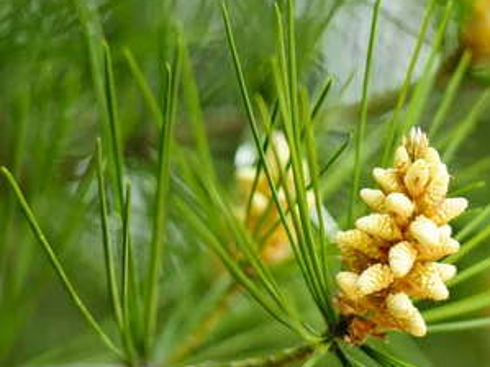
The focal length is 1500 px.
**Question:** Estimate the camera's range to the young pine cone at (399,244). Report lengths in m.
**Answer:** Roughly 0.242 m.

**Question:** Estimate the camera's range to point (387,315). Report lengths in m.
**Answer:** Roughly 0.243 m.

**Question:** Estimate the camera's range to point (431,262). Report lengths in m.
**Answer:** Roughly 0.245 m.

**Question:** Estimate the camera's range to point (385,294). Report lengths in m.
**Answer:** Roughly 0.244 m.

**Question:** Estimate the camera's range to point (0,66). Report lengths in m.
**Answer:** Roughly 0.319 m.

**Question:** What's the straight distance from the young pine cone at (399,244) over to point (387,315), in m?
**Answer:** Roughly 0.012 m.

